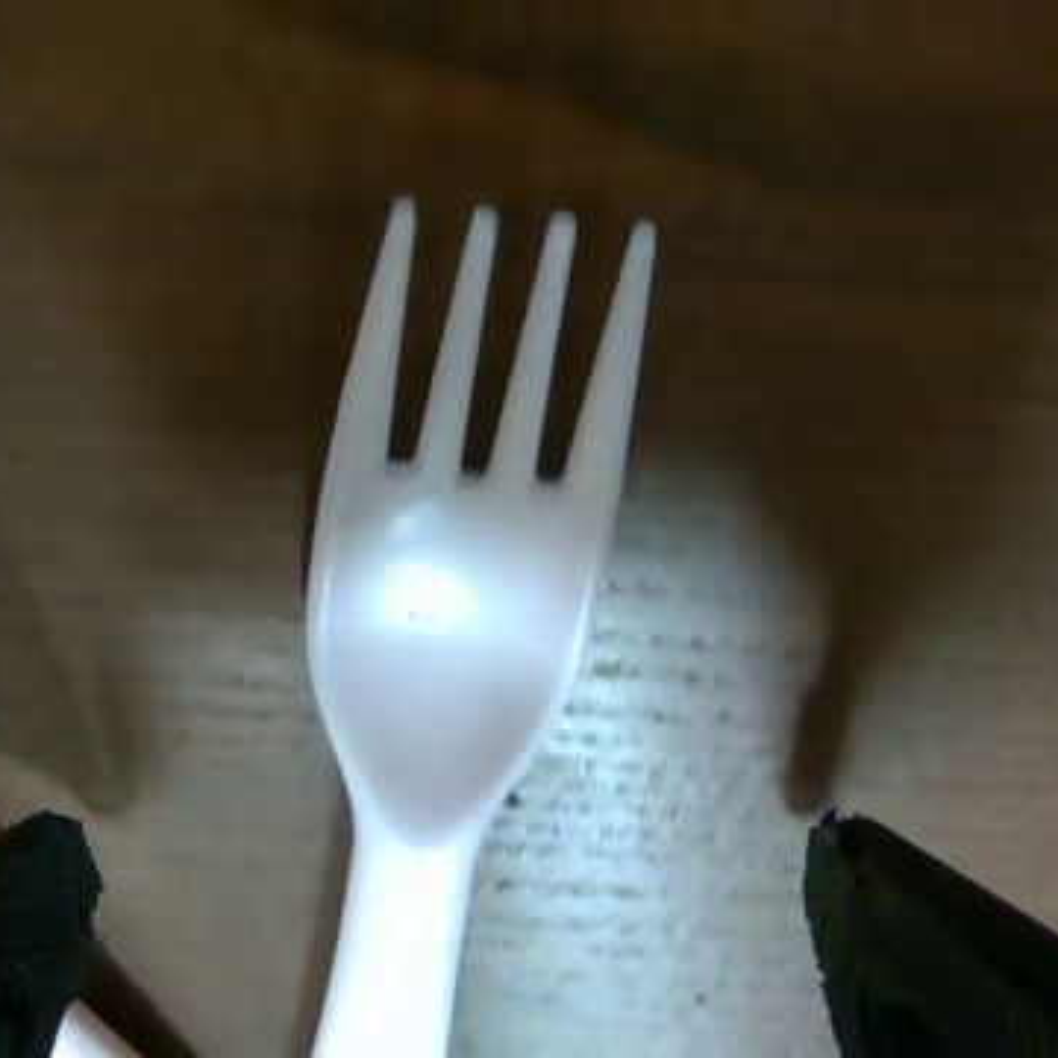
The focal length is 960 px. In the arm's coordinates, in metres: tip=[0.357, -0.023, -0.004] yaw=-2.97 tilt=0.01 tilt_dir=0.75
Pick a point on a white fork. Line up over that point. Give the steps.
White fork: at (462, 589)
Where the gripper would land: (430, 845)
Gap right in the image ≈ 0.002 m
Gap up in the image ≈ 0.031 m
Image right, in the arm's axes = (cos(yaw), sin(yaw)) = (cos(-2.97), sin(-2.97)) = (-0.985, -0.171)
Image up, in the arm's axes = (-sin(yaw), cos(yaw)) = (0.171, -0.985)
Move = gap right × image right + gap up × image up = 0.002 × (-0.985, -0.171) + 0.031 × (0.171, -0.985) = (0.003, -0.031) m
New position = tip + move = (0.357, -0.023) + (0.003, -0.031) = (0.360, -0.054) m
Length of the move = √(0.003² + (-0.031)²) = 0.031 m
Lined up already (within 0.02 m)? 0.031 ≥ 0.02, so no
